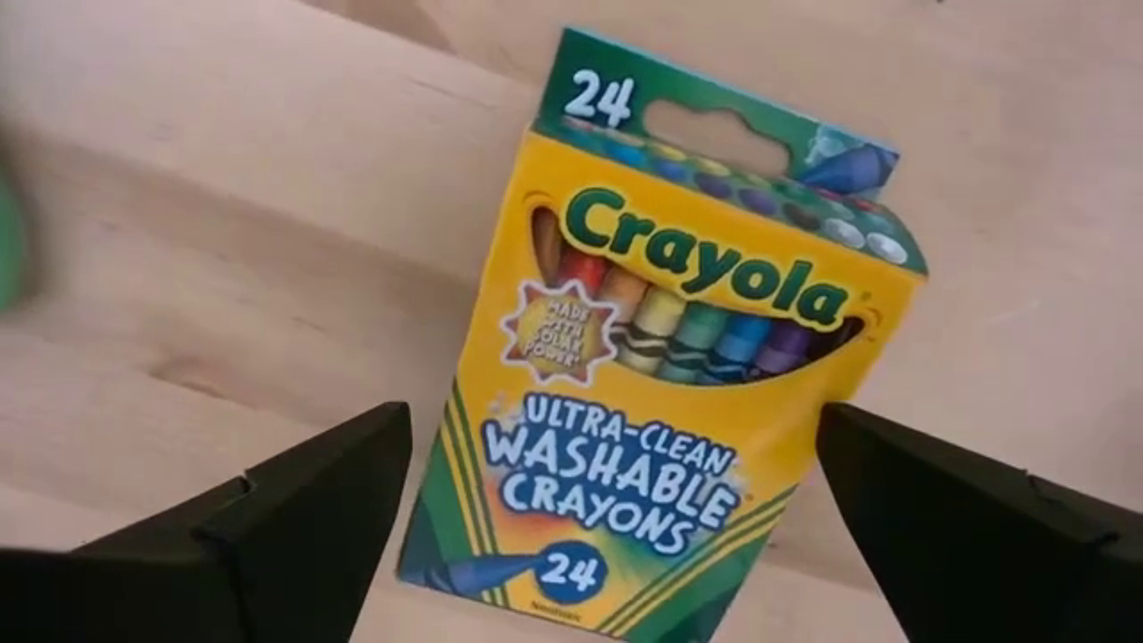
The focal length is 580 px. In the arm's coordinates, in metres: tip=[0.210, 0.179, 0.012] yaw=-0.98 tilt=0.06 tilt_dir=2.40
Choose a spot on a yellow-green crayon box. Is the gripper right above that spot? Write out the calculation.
Yellow-green crayon box: pixel (670, 340)
Spot straight below the gripper: (634, 420)
Gap right in the picture ≈ 0.005 m
Gap up in the picture ≈ 0.018 m
Picture right, in the arm's axes = (cos(yaw), sin(yaw)) = (cos(-0.98), sin(-0.98)) = (0.557, -0.830)
Picture up, in the arm's axes = (-sin(yaw), cos(yaw)) = (0.830, 0.557)
Move = gap right × picture right + gap up × picture up = 0.005 × (0.557, -0.830) + 0.018 × (0.830, 0.557) = (0.018, 0.006) m
New position = tip + move = (0.210, 0.179) + (0.018, 0.006) = (0.228, 0.185) m
Length of the move = √(0.018² + 0.006²) = 0.019 m
Lined up (within 0.02 m)? 0.019 < 0.02, so yes
